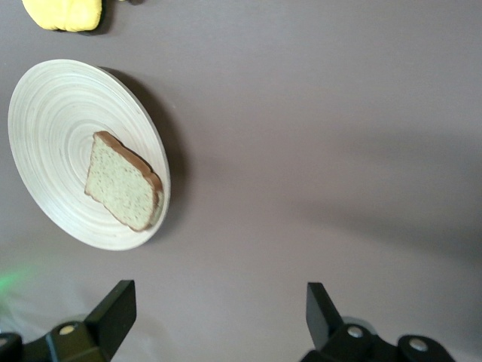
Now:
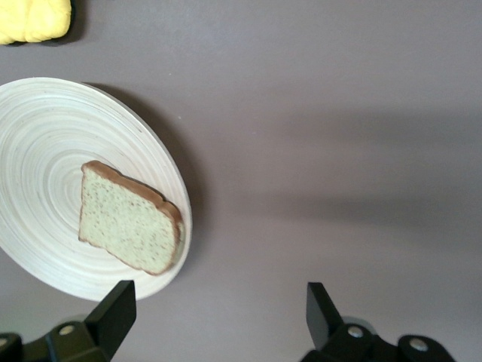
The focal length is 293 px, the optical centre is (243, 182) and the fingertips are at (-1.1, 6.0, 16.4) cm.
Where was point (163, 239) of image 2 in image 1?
[145, 203]
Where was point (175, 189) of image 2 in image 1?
[159, 163]
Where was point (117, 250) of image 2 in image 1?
[111, 206]
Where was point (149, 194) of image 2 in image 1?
[140, 164]
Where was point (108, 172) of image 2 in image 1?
[112, 141]
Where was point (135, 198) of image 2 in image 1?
[128, 166]
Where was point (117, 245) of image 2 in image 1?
[112, 202]
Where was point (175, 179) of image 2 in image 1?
[160, 156]
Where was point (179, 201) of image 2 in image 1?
[162, 174]
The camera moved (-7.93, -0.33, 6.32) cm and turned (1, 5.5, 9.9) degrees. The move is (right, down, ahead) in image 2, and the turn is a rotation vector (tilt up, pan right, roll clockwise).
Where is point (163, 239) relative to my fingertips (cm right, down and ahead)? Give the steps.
Match in image 1: (145, 203)
Lens distortion: small
Corrected for the turn = (145, 203) rotated by (-1, -5.5, -9.9) degrees = (118, 229)
Parallax in x = 118 − 163 = -45 px
Pixels from centre = 118 − 243 = -125 px
Depth = (focal length × move right − pixels from centre × move ahead) ÷ parallax = (293 × (-7.93) − (-125) × 6.32) ÷ (-45) = (-2323.49 − (-790)) ÷ (-45) = -1533.49 ÷ (-45) = 34.1 cm
Right of the camera = (x − centre x) × depth ÷ focal length = (163 − 243) × 34.1 ÷ 293 = -9.3 cm
Down from the camera = (y − centre y) × depth ÷ focal length = (239 − 182) × 34.1 ÷ 293 = 6.6 cm
From the fingertips = (right, down, depth) − fingertips = (-9.3, 6.6, 34.1) − (-1.1, 6.0, 16.4) = (-8.2, 0.6, 17.7) cm
Would the fingertips close on that exact spot? no
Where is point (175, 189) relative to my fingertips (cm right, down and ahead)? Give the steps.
Match in image 1: (159, 163)
Lens distortion: small
Corrected for the turn = (159, 163) rotated by (-1, -5.5, -9.9) degrees = (126, 185)
Parallax in x = 126 − 175 = -49 px
Pixels from centre = 126 − 243 = -117 px
Depth = (focal length × move right − pixels from centre × move ahead) ÷ parallax = (293 × (-7.93) − (-117) × 6.32) ÷ (-49) = (-2323.49 − (-739.44)) ÷ (-49) = -1584.05 ÷ (-49) = 32.3 cm
Right of the camera = (x − centre x) × depth ÷ focal length = (175 − 243) × 32.3 ÷ 293 = -7.5 cm
Down from the camera = (y − centre y) × depth ÷ focal length = (189 − 182) × 32.3 ÷ 293 = 0.8 cm
From the fingertips = (right, down, depth) − fingertips = (-7.5, 0.8, 32.3) − (-1.1, 6.0, 16.4) = (-6.4, -5.2, 15.9) cm
Would the fingertips close on that exact spot? no
